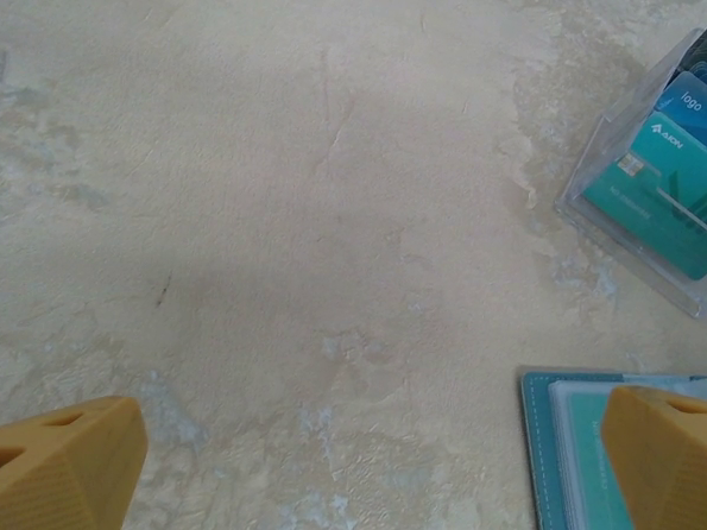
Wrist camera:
From the fingertips, the distance to the teal-green credit card seen at (667, 166) comes to 233 millimetres.
The gripper's vertical error to the blue credit card seen at (690, 102), expressed in its own frame, is 31 millimetres up.
The fingertips would draw even with the blue credit card seen at (690, 102) after a forward move of 187 millimetres.
